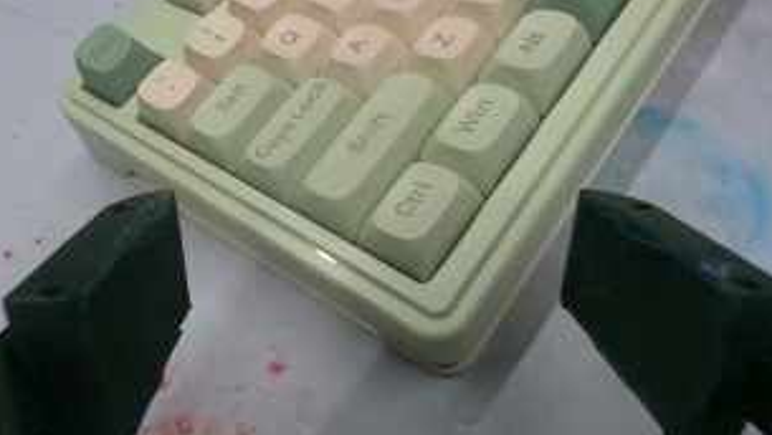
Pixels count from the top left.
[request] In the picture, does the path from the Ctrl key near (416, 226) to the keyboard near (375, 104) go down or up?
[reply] up
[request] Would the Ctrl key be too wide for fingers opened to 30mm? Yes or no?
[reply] no
